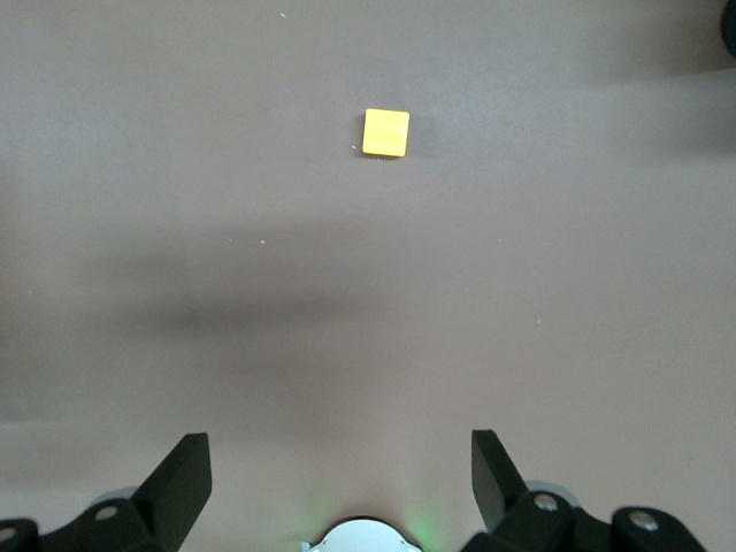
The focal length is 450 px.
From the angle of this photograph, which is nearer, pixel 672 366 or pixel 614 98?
pixel 614 98

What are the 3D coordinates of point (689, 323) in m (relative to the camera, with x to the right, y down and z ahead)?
(0.436, 0.063, 0.603)

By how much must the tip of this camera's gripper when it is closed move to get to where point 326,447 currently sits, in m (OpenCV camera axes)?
(-0.057, 0.199, 0.512)

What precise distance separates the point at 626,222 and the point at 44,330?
820 millimetres

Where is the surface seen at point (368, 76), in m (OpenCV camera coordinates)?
(-0.003, -0.243, 0.536)

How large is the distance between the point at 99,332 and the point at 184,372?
133mm

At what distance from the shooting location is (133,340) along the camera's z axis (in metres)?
0.638

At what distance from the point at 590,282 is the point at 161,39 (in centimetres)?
62.3

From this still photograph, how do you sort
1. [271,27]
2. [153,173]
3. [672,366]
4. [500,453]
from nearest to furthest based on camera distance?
[500,453] → [271,27] → [153,173] → [672,366]

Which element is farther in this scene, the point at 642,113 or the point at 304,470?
the point at 304,470

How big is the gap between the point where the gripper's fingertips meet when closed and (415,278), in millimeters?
446

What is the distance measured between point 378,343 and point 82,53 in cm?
52.4

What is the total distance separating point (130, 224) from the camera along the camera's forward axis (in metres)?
0.594

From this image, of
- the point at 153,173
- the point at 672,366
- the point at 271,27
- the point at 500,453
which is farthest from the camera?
the point at 672,366

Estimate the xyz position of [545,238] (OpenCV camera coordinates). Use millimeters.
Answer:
(228, -51, 580)

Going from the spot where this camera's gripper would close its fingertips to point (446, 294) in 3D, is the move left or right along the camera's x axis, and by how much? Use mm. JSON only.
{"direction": "right", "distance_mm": 114}

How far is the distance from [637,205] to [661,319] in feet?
0.539

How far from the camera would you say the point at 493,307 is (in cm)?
60.7

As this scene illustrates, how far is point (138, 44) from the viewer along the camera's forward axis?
0.534 m

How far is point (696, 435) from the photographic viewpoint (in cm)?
64.8

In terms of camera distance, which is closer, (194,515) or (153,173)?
(194,515)

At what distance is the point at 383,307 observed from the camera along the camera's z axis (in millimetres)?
613

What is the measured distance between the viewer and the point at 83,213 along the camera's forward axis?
1.940 feet

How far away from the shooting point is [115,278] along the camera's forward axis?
61.4cm

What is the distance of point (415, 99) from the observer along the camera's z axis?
54.1 cm

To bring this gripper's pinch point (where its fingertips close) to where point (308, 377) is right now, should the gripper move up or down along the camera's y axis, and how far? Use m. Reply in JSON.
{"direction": "down", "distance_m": 0.085}

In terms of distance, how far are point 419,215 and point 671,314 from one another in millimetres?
371
